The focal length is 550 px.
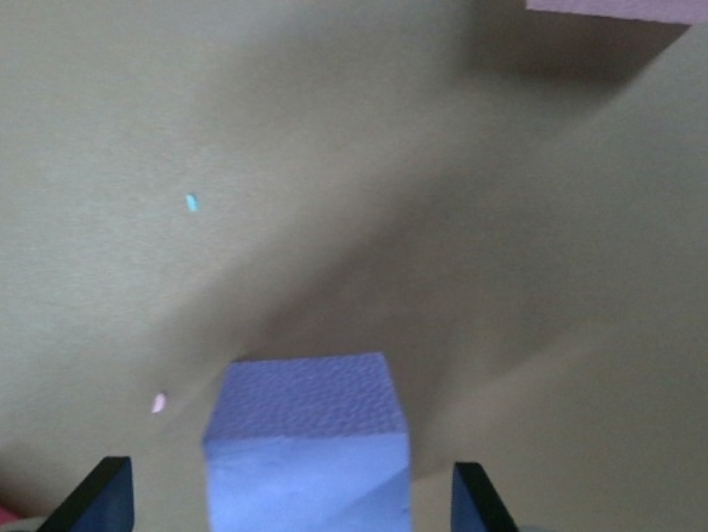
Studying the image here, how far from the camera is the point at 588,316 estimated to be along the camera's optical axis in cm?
21.3

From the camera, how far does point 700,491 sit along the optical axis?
0.767 ft

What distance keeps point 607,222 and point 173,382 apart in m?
0.17

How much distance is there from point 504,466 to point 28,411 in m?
0.19

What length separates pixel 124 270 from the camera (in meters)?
0.19

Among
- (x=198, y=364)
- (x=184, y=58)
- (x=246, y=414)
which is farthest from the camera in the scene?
(x=198, y=364)

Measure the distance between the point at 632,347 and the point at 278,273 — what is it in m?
0.14

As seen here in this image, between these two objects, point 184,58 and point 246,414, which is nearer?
point 246,414

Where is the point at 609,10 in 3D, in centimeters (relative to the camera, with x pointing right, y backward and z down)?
(8.2, -18.2, -8.3)

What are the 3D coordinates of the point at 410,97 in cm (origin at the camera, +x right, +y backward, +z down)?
(1.9, -19.1, -5.8)

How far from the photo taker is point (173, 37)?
18.0cm

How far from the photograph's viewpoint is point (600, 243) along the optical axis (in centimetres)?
20.7

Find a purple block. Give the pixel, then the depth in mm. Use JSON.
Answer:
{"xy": [310, 480], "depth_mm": 148}

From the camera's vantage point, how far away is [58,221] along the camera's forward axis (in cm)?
18.8

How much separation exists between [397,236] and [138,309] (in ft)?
0.33

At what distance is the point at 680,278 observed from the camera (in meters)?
0.21

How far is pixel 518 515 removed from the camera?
0.23 meters

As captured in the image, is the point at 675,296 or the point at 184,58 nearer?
the point at 184,58
